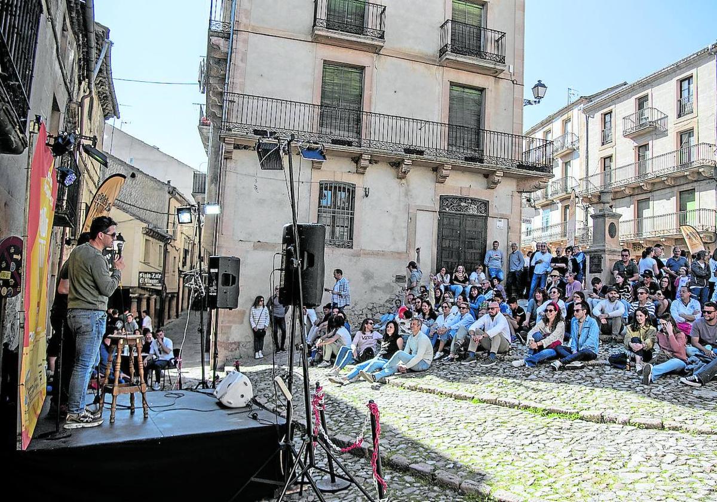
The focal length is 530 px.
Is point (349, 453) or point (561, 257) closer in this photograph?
point (349, 453)

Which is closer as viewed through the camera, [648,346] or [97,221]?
[97,221]

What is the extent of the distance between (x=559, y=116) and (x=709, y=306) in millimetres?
31475

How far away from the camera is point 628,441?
5793 millimetres

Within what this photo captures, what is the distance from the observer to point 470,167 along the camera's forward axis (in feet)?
55.1

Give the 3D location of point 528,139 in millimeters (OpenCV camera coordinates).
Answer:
(5824, -3818, 18047)

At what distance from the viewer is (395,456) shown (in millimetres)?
5750

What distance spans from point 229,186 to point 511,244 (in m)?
8.94

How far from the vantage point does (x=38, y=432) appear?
14.6ft

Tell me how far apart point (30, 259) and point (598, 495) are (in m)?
5.15

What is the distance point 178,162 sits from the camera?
3866cm

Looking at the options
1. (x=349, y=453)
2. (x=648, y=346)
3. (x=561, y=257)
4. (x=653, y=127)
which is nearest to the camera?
(x=349, y=453)

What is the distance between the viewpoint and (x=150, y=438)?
4.36 metres

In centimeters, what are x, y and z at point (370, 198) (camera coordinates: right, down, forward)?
(36, -160, 1609)

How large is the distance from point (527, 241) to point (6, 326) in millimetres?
37345

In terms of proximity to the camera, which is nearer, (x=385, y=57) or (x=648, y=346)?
(x=648, y=346)

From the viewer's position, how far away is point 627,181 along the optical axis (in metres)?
30.3

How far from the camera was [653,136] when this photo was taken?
1159 inches

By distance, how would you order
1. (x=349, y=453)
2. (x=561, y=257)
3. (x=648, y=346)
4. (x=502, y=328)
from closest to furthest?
(x=349, y=453) < (x=648, y=346) < (x=502, y=328) < (x=561, y=257)

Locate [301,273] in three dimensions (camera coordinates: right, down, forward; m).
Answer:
(-0.56, 0.22, 5.21)

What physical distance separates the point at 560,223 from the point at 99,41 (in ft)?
95.8

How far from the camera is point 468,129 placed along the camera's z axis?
57.7ft

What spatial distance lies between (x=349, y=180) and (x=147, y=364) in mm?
7619
